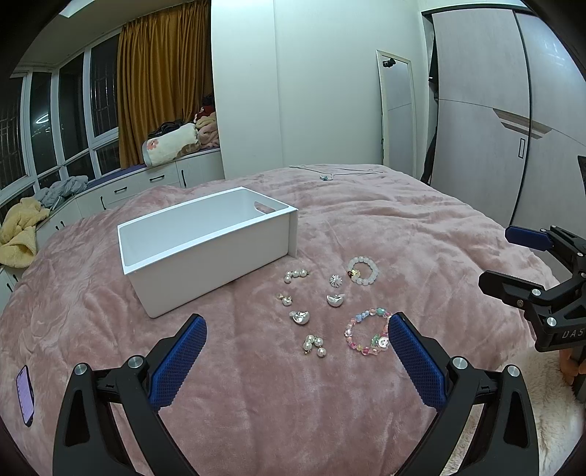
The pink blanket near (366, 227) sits forty-nine centimetres from the camera.
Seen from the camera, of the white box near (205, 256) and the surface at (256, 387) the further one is the white box near (205, 256).
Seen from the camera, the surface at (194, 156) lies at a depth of one hundred forty-four centimetres.
